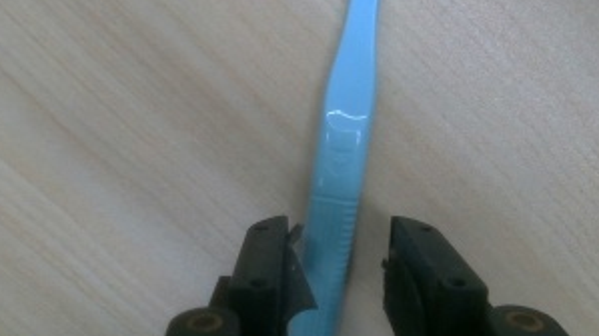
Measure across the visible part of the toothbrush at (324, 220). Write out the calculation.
True size ≈ 1.3 cm
Edge pixels: (308, 218), (355, 225)
Size in pixels = sqrt((355 - 308)^2 + (225 - 218)^2) = 48 px
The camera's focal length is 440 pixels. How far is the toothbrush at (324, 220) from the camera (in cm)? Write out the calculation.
Depth = focal length * true size / size in pixels = 440 * 1.3 / 48 = 11.9 cm
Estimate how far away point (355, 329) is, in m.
0.136
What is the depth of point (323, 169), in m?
0.117
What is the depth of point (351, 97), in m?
0.111
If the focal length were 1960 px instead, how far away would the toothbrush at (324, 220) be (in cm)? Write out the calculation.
Depth = focal length * true size / size in pixels = 1960 * 1.3 / 48 = 53.1 cm
